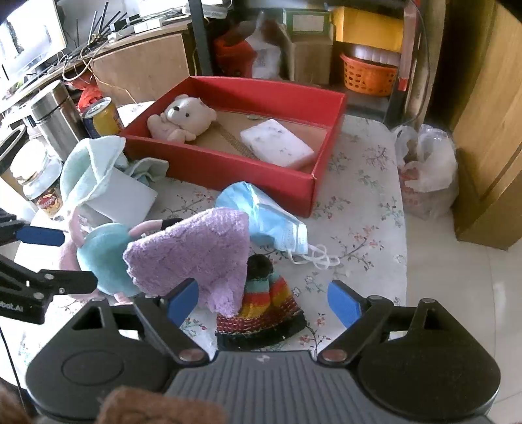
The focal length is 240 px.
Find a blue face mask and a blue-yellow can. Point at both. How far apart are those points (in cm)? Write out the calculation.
Blue face mask: pixel (274, 227), depth ≈ 23.8 cm
Blue-yellow can: pixel (102, 119), depth ≈ 25.6 cm
Gap in the image plane ≈ 27.4 cm
Depth gap = 25.6 - 23.8 = 1.8 cm
Straight-line distance = √(gap in the image plane² + depth gap²) = √(27.4² + 1.8²) = 27.5 cm
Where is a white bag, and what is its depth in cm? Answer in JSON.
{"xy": [428, 178], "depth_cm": 38.7}
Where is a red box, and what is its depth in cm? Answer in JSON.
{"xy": [314, 106], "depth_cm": 33.0}
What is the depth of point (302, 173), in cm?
21.7
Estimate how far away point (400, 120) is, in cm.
58.8
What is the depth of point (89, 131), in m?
0.26
